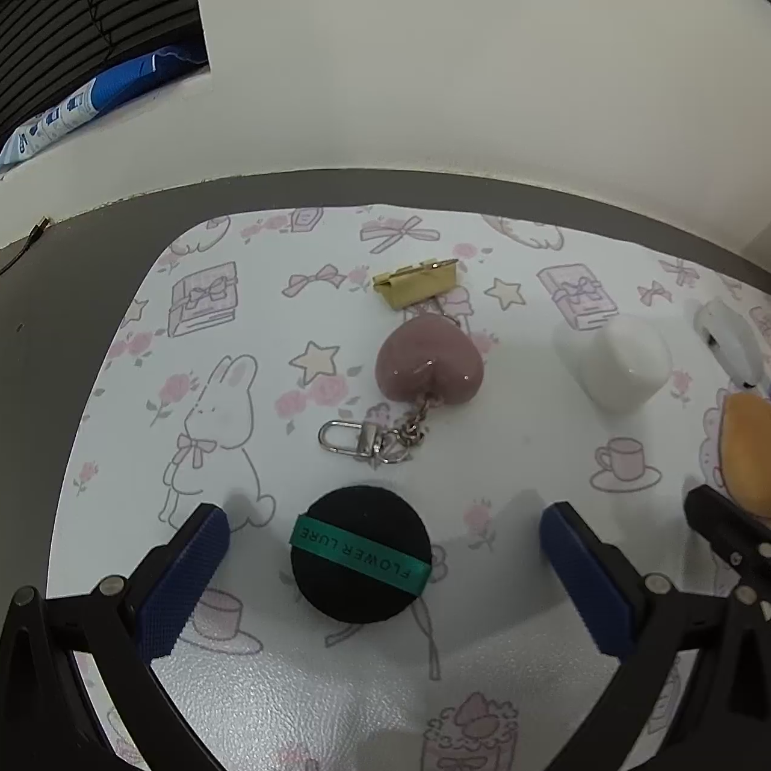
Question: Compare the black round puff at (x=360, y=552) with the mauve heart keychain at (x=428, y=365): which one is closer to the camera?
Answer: the black round puff

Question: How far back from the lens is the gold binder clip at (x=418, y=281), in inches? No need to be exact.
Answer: 6 in

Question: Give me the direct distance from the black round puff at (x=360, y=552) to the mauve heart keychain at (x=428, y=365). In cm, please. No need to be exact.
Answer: 6 cm

